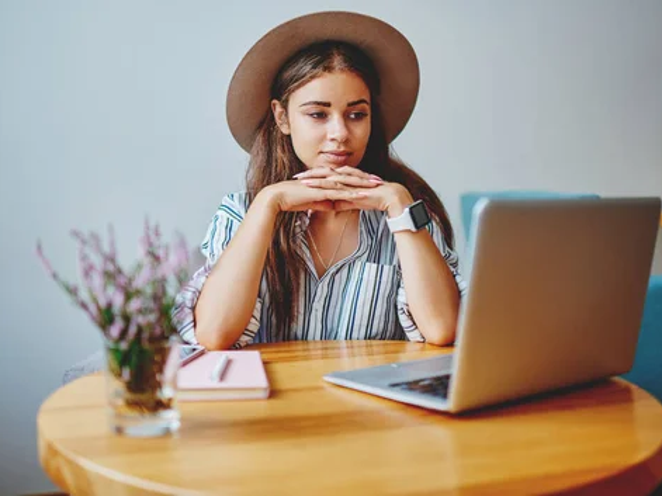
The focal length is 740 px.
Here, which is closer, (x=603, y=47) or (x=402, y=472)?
(x=402, y=472)

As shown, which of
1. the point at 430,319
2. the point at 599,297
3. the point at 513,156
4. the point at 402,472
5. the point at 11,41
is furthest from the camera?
the point at 513,156

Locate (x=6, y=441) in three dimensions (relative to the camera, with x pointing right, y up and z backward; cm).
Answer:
(-93, -56, -211)

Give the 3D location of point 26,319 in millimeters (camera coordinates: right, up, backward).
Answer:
(-874, -205, -2109)

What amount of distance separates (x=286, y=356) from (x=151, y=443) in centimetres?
45

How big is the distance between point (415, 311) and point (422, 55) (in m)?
1.47

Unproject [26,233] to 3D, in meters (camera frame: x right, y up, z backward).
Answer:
(-0.86, 0.04, -2.09)

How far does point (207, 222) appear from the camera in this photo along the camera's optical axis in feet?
7.55

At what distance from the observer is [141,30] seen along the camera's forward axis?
2.18 meters

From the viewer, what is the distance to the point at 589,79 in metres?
2.95

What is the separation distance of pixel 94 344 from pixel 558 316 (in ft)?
5.57

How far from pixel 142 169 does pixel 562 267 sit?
166cm

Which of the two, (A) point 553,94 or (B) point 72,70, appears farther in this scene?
(A) point 553,94

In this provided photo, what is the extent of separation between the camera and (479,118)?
2.72 metres

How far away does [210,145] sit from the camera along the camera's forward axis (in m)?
2.29

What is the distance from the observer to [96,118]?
215cm

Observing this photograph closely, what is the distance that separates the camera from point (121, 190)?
219cm

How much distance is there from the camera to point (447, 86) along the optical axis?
2.66 m

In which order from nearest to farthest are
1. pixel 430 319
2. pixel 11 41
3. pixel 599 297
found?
pixel 599 297 → pixel 430 319 → pixel 11 41

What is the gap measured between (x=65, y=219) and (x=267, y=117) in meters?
0.74

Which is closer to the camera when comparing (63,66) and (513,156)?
(63,66)

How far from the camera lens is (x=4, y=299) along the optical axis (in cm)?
208

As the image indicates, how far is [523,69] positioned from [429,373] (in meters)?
2.09
